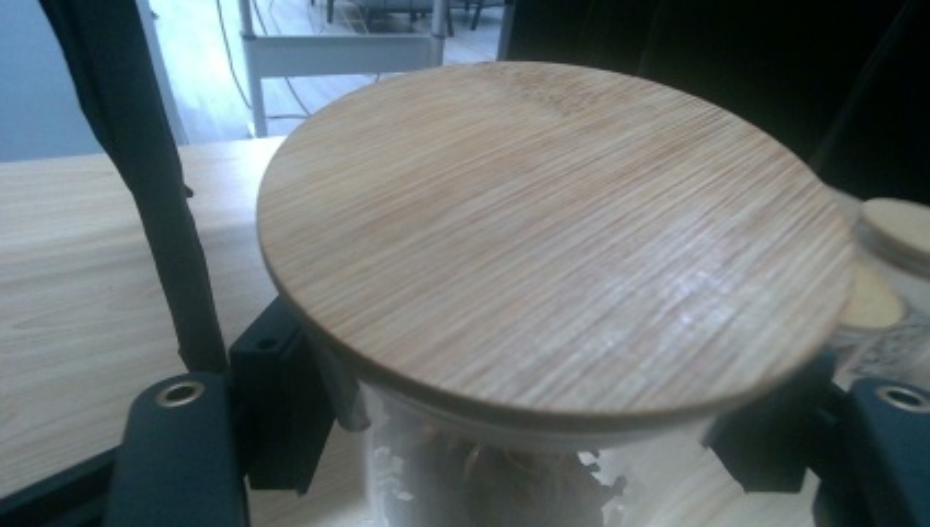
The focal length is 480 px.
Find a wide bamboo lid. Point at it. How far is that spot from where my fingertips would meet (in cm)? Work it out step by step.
Where the fingertips would meet: at (508, 291), depth ≈ 11.2 cm
Wide bamboo lid: at (553, 231), depth ≈ 6.4 cm
Ahead = object depth − fingertip depth = 6.4 − 11.2 = -4.8 cm
Right of the fingertips ≈ 0.1 cm
Down from the fingertips ≈ -1.1 cm
Distance = √(ahead² + right² + down²) = √((-4.8)² + 0.1² + (-1.1)²) = 4.9 cm
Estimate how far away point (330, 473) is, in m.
0.18
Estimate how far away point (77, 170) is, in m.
0.37
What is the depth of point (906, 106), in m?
0.64
